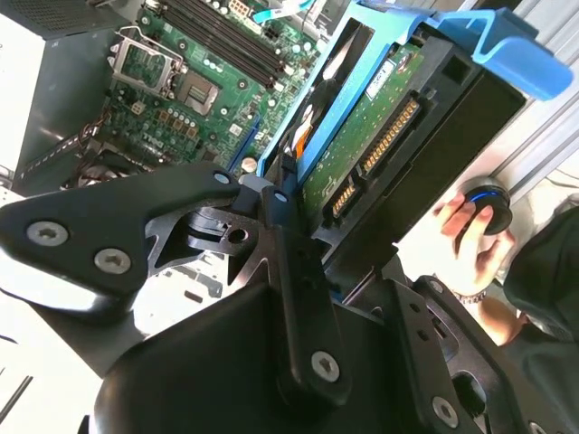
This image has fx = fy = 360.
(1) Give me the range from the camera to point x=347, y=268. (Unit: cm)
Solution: about 11.6 cm
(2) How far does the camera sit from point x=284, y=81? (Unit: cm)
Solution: about 39.7 cm
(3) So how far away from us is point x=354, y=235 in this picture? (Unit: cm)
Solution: about 10.8 cm
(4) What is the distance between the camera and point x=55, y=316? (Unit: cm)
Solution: about 6.4 cm
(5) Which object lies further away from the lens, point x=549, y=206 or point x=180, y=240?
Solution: point x=549, y=206
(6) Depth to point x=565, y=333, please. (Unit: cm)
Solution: about 71.2 cm
